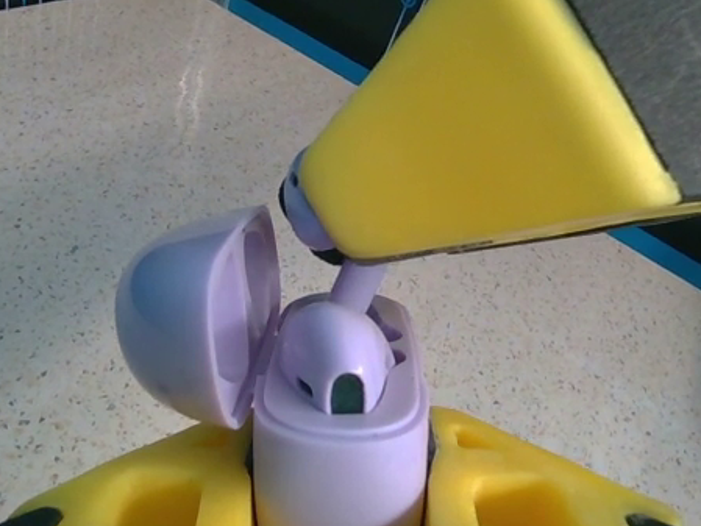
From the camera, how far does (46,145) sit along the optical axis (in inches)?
17.05

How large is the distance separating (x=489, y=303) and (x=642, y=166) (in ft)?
1.38

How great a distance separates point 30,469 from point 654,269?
1.800 ft

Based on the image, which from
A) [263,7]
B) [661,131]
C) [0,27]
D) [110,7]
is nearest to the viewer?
[661,131]

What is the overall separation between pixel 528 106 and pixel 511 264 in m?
0.47

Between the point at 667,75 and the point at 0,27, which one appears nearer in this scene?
the point at 667,75

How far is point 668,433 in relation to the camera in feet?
1.43

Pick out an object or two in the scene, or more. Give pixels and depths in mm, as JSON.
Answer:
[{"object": "open lavender charging case", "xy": [339, 473], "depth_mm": 62}, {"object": "stem", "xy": [364, 281], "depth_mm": 78}]

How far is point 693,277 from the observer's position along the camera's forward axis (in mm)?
632

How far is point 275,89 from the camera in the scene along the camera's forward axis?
0.60 meters

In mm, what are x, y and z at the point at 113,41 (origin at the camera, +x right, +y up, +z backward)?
(-231, 215, -569)

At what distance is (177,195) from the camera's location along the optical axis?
44.2 centimetres

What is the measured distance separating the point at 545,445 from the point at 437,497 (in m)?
0.35

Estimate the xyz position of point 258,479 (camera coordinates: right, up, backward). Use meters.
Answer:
(-0.010, -0.023, -0.067)

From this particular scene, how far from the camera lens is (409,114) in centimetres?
6.8

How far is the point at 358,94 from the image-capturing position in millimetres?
71

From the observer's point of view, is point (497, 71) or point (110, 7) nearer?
point (497, 71)

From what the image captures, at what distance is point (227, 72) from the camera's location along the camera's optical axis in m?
0.60
